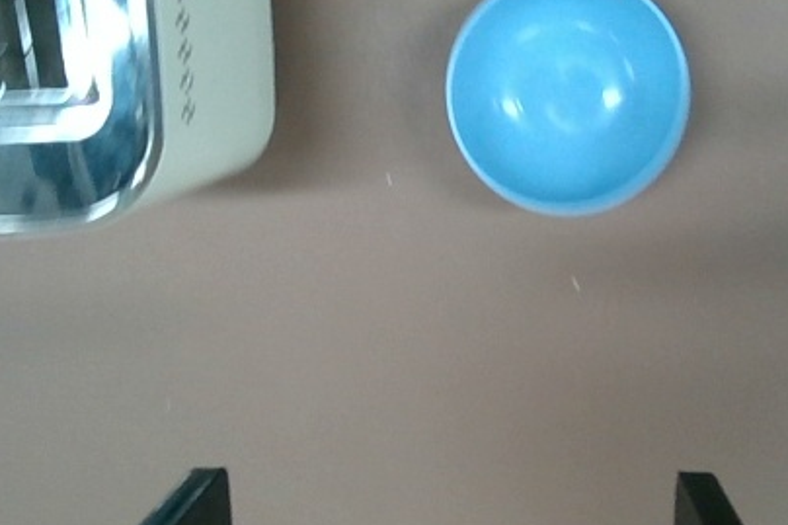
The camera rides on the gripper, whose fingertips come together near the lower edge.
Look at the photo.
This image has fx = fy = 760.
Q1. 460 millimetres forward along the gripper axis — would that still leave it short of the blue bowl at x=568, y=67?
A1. No

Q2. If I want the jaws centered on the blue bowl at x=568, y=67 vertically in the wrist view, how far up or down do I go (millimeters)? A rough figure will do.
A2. Up by 134 millimetres

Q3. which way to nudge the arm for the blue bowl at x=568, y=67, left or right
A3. Right

